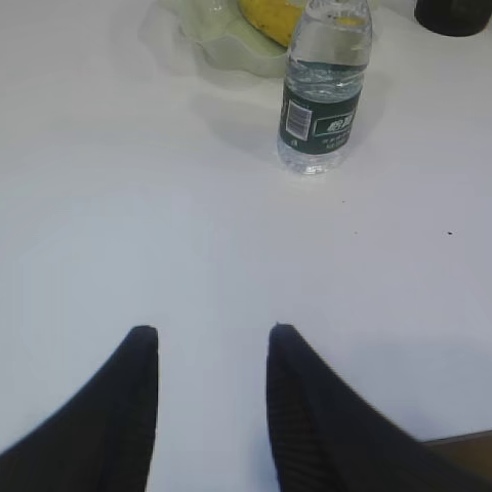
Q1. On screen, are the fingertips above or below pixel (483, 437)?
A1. Above

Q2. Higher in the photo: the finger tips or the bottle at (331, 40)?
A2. The bottle at (331, 40)

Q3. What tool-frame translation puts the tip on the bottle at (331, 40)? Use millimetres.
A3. Right by 83 mm, up by 69 mm, forward by 265 mm

